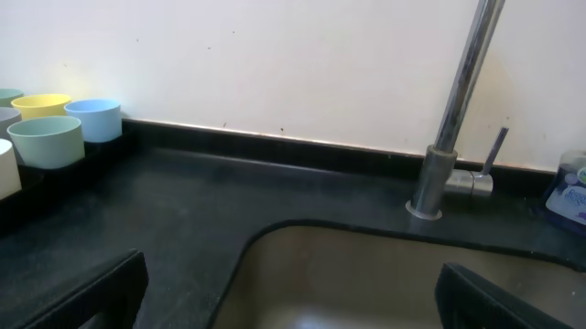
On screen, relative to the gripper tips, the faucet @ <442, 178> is higher.
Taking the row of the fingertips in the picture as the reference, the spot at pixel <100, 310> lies below it.
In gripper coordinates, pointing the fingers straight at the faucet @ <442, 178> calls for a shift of 17.8 cm to the right and 10.7 cm down.
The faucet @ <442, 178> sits 32.3 cm from the gripper's fingertips.
